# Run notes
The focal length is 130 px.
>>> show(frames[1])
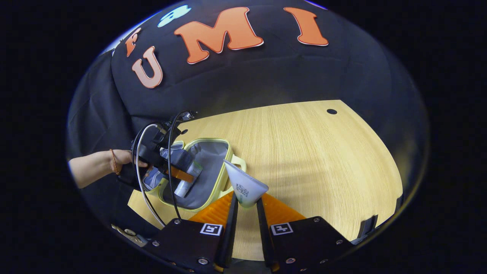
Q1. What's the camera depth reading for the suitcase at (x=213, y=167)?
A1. 42.3 cm.

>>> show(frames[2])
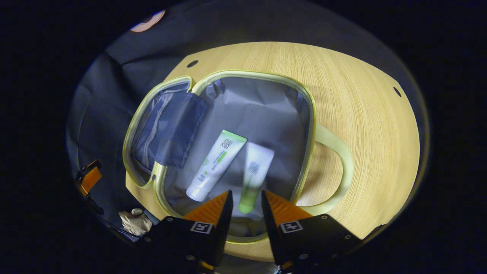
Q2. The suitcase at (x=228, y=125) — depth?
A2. 24.6 cm.

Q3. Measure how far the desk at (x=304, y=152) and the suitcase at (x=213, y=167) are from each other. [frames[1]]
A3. 32.5 cm.

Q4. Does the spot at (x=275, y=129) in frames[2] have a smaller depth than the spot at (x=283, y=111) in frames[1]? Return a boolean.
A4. True

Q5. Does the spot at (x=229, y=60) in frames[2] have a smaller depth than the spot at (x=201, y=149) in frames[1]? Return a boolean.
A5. True

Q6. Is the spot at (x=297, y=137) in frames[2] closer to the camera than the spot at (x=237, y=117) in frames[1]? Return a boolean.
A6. True

